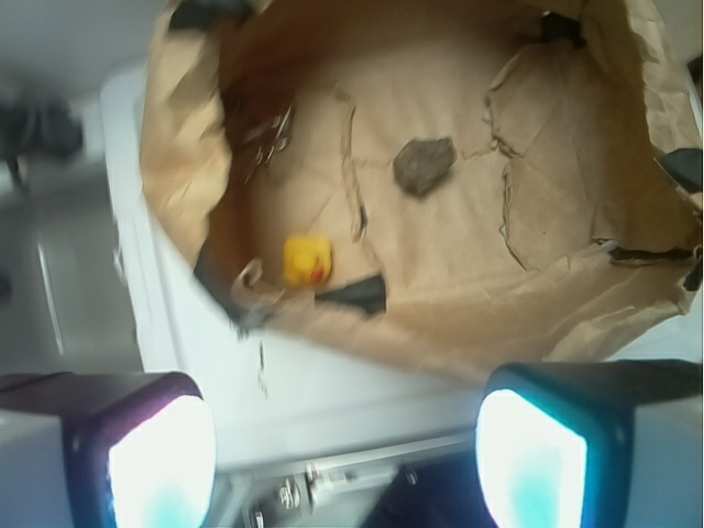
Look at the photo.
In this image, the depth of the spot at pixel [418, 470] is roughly 24.0 cm.
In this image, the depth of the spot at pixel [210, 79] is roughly 14.1 cm.
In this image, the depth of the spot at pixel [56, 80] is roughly 23.2 cm.
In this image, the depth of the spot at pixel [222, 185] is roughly 14.3 cm.
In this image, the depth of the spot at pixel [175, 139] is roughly 14.4 cm.
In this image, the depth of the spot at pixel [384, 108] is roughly 24.2 cm.
